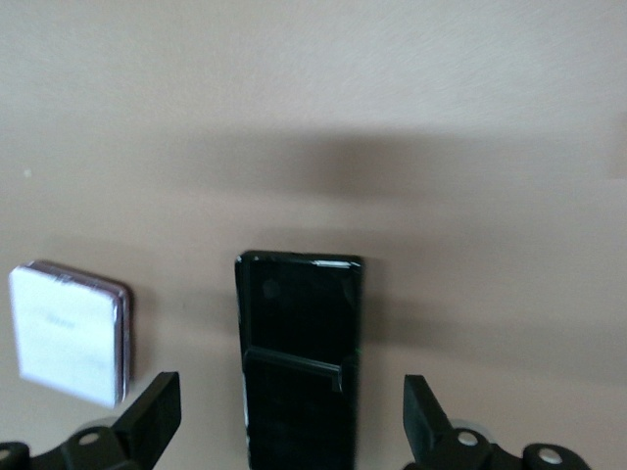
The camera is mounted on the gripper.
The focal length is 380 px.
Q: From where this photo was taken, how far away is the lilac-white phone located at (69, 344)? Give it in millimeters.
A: approximately 240 millimeters
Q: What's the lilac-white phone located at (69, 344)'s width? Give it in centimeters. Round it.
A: approximately 8 centimeters
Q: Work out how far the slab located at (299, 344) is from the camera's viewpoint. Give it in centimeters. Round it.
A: approximately 21 centimeters
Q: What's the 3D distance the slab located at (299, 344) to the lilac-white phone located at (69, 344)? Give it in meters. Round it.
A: approximately 0.15 meters
